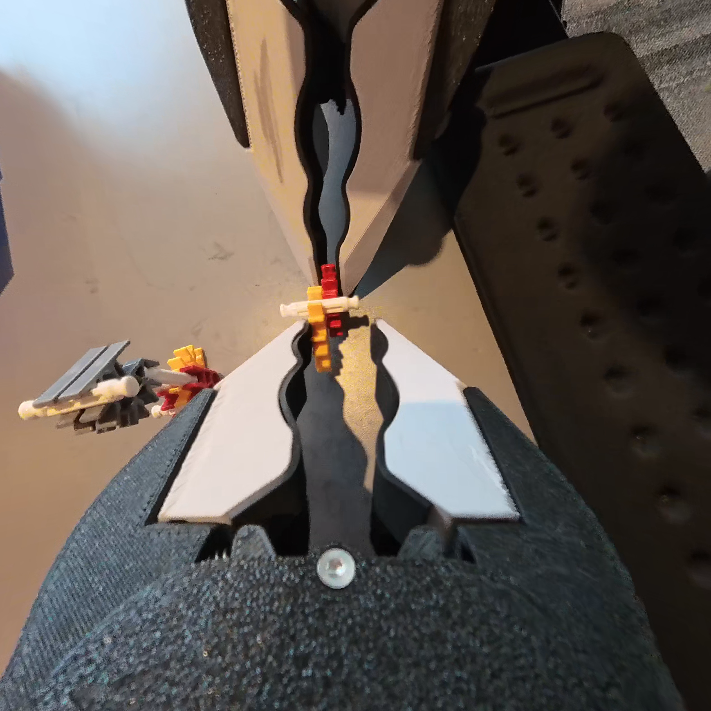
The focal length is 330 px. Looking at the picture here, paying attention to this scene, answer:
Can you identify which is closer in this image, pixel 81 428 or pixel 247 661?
pixel 247 661

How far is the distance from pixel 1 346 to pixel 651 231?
0.317 meters

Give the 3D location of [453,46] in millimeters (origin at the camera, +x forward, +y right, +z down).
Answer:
(94, 27, -87)

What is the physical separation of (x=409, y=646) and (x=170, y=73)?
27.9cm

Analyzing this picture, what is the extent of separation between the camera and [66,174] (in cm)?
18.7

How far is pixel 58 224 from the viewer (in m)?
0.182

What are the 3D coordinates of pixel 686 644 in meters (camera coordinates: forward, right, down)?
(0.113, 0.109, 0.096)

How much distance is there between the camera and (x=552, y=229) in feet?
0.459

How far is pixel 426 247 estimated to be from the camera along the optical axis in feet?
0.536

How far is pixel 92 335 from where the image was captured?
169 millimetres

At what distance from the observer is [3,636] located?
14.8cm

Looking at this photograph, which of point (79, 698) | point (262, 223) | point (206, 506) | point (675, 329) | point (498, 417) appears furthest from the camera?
point (262, 223)

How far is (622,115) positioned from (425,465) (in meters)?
0.177

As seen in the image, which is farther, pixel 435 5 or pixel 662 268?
pixel 662 268

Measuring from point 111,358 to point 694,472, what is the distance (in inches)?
7.88

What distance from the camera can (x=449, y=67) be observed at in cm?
9.7

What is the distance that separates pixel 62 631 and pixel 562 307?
164mm

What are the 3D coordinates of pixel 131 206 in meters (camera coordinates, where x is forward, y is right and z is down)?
(0.180, -0.126, -0.084)

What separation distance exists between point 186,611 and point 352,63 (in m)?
0.138

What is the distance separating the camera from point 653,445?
0.123 m

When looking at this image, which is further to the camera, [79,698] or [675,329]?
[675,329]

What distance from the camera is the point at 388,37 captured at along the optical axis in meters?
0.096

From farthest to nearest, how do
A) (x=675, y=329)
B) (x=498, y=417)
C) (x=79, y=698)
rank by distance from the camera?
(x=675, y=329)
(x=498, y=417)
(x=79, y=698)
